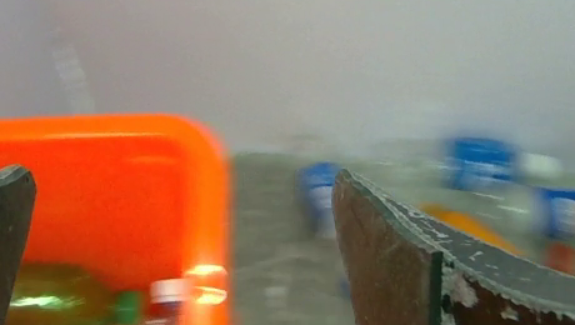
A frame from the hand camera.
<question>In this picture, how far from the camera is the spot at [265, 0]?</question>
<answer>About 59.3 cm.</answer>
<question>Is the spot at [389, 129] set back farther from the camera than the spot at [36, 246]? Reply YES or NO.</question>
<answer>YES.</answer>
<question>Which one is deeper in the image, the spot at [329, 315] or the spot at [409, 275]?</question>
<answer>The spot at [329, 315].</answer>
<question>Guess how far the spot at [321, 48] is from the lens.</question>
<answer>About 63.9 cm.</answer>
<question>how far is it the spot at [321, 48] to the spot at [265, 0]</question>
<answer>About 9.1 cm.</answer>
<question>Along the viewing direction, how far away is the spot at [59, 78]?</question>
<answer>About 67.7 cm.</answer>
